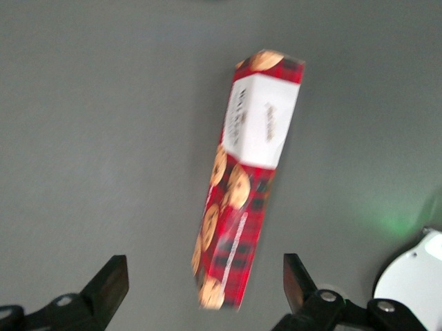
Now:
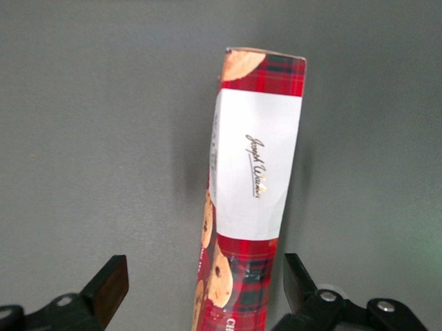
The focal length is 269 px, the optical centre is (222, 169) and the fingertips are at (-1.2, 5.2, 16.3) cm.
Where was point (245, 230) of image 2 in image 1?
[259, 160]
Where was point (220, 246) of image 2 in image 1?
[244, 167]
